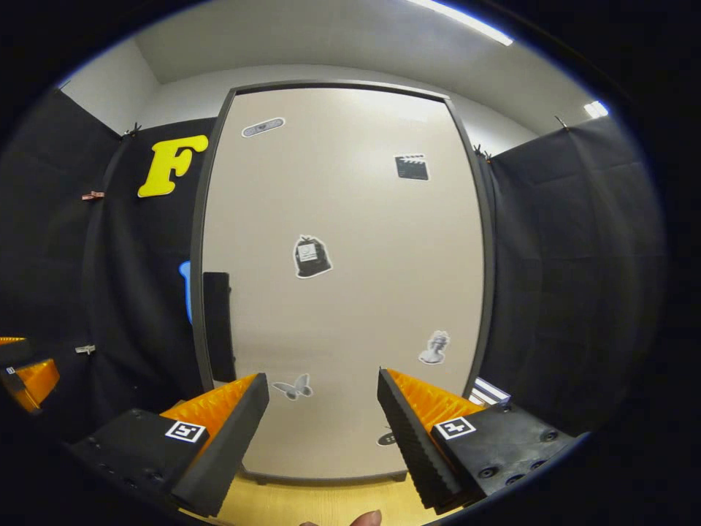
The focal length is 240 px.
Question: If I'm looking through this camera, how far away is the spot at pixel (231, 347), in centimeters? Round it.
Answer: around 21 cm

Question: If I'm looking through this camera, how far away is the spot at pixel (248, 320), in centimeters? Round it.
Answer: around 22 cm

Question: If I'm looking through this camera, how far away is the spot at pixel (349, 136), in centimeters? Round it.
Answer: around 24 cm

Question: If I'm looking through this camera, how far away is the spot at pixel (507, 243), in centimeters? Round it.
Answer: around 87 cm

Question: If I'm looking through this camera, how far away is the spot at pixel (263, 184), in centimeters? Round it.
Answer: around 23 cm

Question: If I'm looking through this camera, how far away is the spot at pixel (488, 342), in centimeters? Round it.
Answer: around 86 cm

